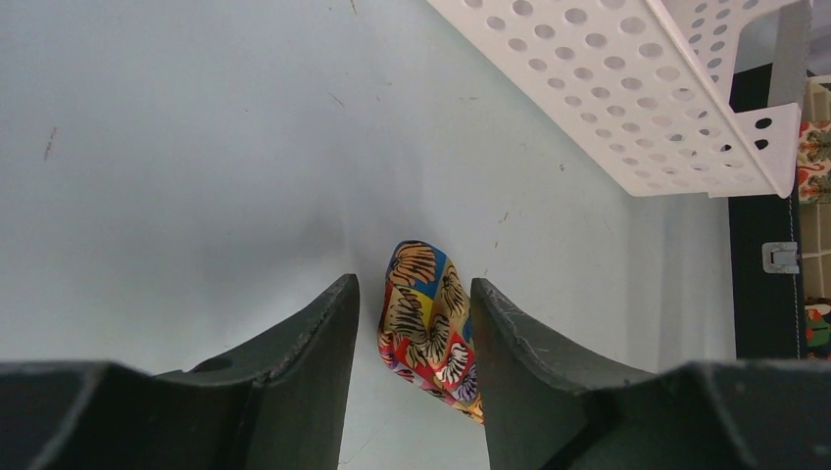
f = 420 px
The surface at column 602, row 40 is 2.3 in above the table.
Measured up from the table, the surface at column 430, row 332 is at 1.7 in.
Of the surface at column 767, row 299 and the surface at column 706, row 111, the surface at column 706, row 111 is higher.
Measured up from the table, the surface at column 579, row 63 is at 1.7 in.
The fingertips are 1.1 in off the table.
